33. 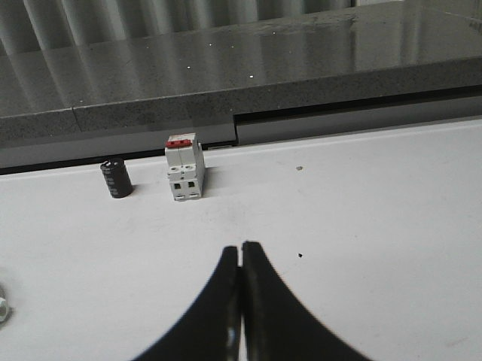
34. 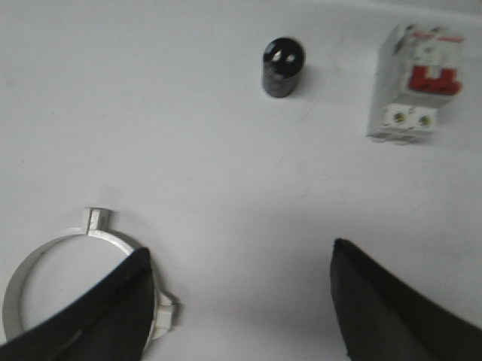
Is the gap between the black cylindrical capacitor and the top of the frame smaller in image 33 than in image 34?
no

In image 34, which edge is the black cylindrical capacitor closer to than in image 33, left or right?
right

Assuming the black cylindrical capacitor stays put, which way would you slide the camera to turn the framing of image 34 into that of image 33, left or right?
right

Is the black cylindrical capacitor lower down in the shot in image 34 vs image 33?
no

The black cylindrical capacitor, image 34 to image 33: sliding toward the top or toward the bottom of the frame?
toward the bottom

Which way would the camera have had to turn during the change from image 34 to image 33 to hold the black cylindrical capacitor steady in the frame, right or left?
left

